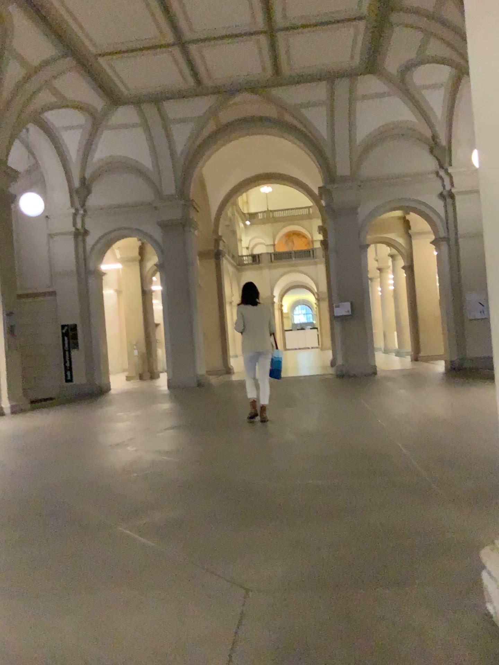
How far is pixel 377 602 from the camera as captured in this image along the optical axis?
1.99m

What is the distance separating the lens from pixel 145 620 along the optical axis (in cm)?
200

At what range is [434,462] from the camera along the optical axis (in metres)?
3.99

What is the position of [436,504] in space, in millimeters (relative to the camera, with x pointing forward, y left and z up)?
(3053, -1030, -960)

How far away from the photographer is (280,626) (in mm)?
1889

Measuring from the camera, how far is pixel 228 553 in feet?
8.43

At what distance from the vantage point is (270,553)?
2529mm

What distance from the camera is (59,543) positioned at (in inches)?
113

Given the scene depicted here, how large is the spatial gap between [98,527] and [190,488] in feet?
2.68

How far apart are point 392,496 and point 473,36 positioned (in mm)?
2432

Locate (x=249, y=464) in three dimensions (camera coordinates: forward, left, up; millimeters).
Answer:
(4336, 8, -1057)

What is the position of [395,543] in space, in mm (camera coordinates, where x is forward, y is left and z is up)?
(2531, -663, -975)

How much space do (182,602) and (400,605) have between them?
813 millimetres

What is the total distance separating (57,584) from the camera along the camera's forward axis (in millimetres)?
2371

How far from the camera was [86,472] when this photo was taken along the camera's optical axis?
444 centimetres
